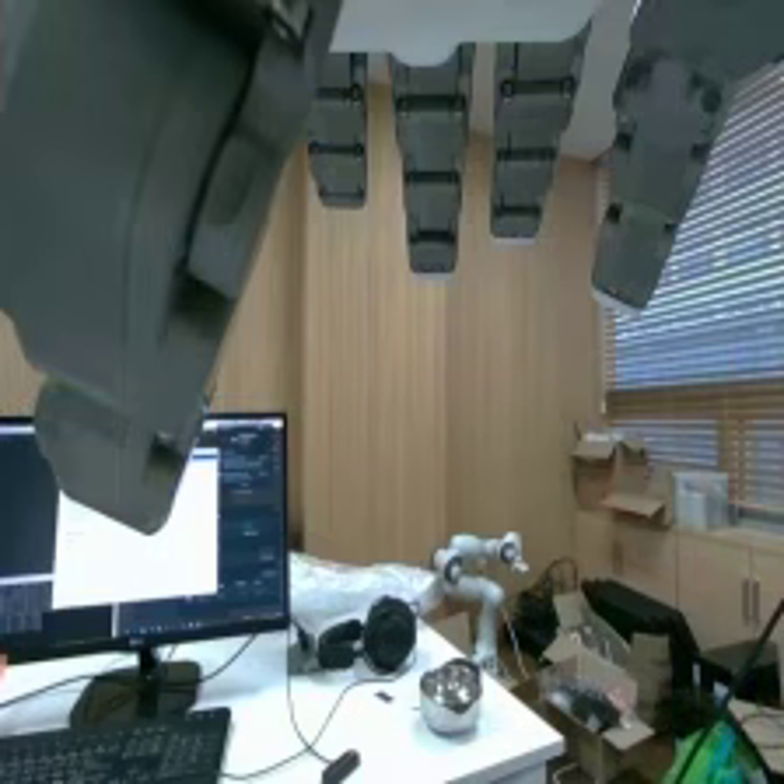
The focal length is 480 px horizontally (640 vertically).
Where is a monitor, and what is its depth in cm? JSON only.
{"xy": [75, 582], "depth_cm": 85.4}
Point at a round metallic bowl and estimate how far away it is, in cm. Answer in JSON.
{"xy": [449, 694], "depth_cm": 80.5}
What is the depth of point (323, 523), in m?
2.501
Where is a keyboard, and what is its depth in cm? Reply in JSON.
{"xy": [183, 750], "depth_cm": 72.1}
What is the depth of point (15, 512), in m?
0.847
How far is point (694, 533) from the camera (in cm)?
253.4
